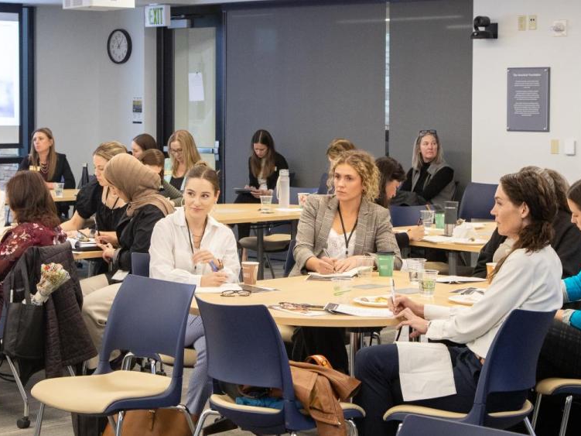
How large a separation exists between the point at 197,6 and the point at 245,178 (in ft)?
6.02

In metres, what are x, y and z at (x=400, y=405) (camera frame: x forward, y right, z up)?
(4.23, 0.38, -0.65)

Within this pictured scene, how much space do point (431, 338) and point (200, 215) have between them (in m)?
1.63

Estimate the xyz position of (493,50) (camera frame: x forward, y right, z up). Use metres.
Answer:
(10.25, 1.70, 1.40)

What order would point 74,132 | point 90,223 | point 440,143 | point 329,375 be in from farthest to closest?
point 74,132, point 440,143, point 90,223, point 329,375

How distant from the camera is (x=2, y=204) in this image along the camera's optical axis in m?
7.38

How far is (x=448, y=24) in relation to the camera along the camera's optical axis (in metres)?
10.7

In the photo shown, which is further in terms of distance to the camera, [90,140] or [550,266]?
[90,140]

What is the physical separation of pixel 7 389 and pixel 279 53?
6.30 m

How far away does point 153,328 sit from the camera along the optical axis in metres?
4.57

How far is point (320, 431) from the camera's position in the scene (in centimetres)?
402

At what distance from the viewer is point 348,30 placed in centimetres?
1140

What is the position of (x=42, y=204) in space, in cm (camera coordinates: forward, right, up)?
(567, -118, 7)

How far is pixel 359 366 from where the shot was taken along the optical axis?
437 cm

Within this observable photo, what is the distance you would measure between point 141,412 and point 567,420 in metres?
1.59

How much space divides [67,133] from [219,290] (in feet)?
27.9

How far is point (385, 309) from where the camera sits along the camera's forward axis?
4.67 m

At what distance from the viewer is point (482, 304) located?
4315 mm

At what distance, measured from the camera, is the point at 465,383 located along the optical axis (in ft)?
13.9

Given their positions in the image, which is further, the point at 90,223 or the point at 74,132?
the point at 74,132

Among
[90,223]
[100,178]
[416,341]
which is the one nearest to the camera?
[416,341]

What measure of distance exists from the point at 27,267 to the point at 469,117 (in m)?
6.10

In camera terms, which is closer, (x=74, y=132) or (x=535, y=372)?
(x=535, y=372)
